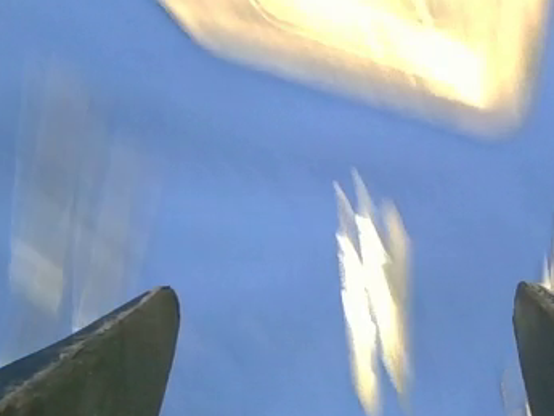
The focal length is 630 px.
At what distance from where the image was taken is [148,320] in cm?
13.4

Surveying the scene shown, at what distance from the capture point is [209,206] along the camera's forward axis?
385 mm

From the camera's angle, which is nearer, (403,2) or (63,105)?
(63,105)

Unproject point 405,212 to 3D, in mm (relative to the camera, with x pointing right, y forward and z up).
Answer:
(83, 400, -3)

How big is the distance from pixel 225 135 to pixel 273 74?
0.157 ft

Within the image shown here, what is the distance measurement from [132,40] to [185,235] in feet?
0.382

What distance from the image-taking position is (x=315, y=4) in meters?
0.392

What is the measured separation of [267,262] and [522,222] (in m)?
0.177

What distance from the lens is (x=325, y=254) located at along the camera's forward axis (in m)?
0.396

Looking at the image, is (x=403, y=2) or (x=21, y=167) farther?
(x=403, y=2)

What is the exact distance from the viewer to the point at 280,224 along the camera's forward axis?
390 mm

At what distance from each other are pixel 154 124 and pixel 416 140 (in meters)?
0.162

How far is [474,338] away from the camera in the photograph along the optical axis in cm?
41.2

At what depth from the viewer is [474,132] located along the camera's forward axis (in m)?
0.406

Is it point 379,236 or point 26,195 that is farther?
point 379,236

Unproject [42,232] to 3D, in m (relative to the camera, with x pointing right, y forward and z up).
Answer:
(-0.128, 0.373, -0.013)

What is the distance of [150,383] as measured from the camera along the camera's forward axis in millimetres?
136

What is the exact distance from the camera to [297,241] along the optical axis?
0.392 meters

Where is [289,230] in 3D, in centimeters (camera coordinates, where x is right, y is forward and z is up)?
(0.9, 39.1, -1.4)

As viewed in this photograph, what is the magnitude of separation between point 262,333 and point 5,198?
163mm

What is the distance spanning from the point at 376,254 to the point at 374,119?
0.284ft
